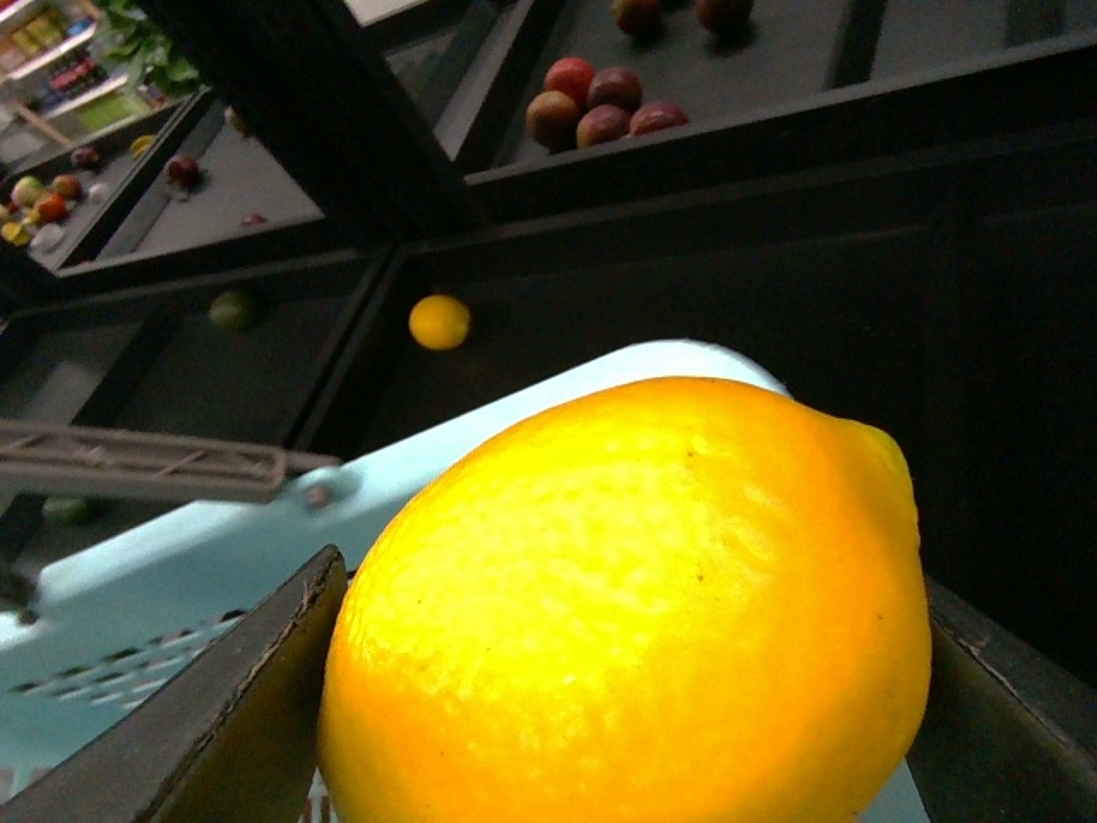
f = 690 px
Q1. Hey, can you tell me if the small yellow fruit near (441, 319) is narrower than 40 millimetres? Return JSON.
A1. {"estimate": false}

Q2. Moving the basket near (204, 549) toward the lemon: is that a move to the left or to the right in this view? Return JSON.
A2. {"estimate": "right"}

Q3. In relation to the lemon, is the small yellow fruit near (441, 319) right or left in the image? Return JSON.
A3. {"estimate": "left"}

Q4. If a person carried the small yellow fruit near (441, 319) to the basket near (204, 549), would they be moving it farther from the camera or closer to the camera? Return JSON.
A4. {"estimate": "closer"}

Q5. With respect to the picture, does the basket near (204, 549) head down or up to reach the small yellow fruit near (441, 319)? Return JSON.
A5. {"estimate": "up"}

Q6. From the camera's point of view, does the basket near (204, 549) need to move closer or farther to get to the lemon? Return JSON.
A6. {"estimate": "closer"}

Q7. To get the small yellow fruit near (441, 319) to the lemon, which way does it have to go in the frame: down or up? Return JSON.
A7. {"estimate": "down"}

